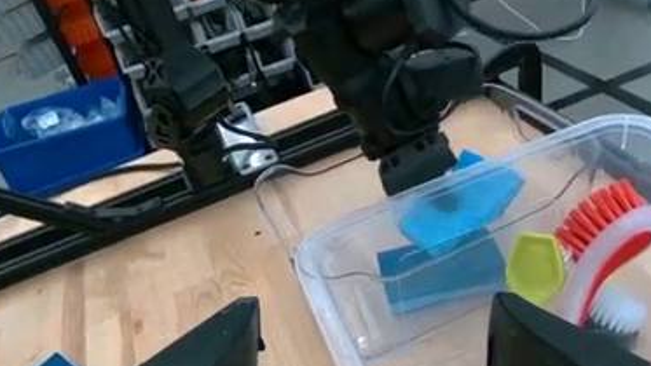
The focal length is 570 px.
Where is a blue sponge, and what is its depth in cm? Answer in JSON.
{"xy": [442, 218], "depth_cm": 39.1}
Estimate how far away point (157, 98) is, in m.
0.601
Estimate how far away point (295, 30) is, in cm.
42.4
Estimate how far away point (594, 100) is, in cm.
217.2
